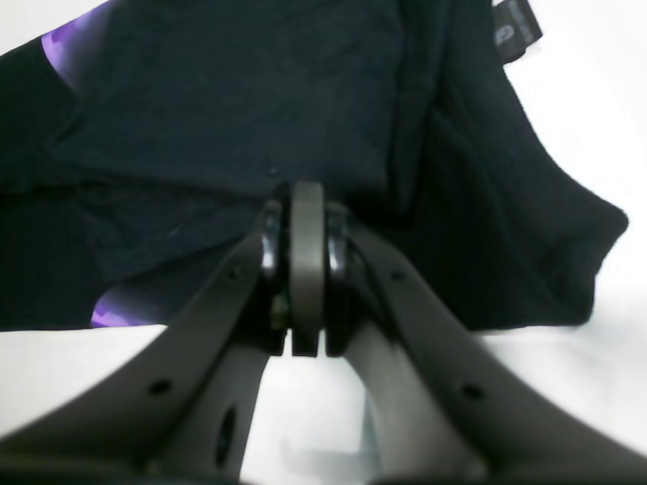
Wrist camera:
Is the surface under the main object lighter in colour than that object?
Yes, it is lighter.
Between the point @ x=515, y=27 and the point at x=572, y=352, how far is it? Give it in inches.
5.2 inches
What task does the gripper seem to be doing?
Handling or folding a garment
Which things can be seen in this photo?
A piece of dark fabric with a small tag, a pale surface, and a black gripper.
